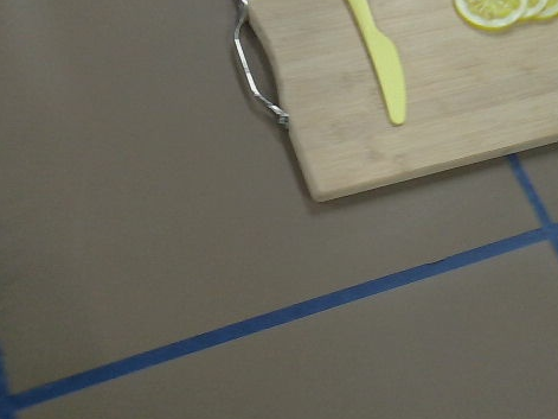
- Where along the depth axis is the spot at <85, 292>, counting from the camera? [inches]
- 14.4in
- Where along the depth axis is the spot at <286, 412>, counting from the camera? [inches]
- 13.9in
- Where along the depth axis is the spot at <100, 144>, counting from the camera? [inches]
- 15.7in
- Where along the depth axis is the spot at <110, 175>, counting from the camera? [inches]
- 15.5in
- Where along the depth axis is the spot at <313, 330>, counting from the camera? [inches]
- 14.6in
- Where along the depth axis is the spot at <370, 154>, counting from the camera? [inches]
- 15.8in
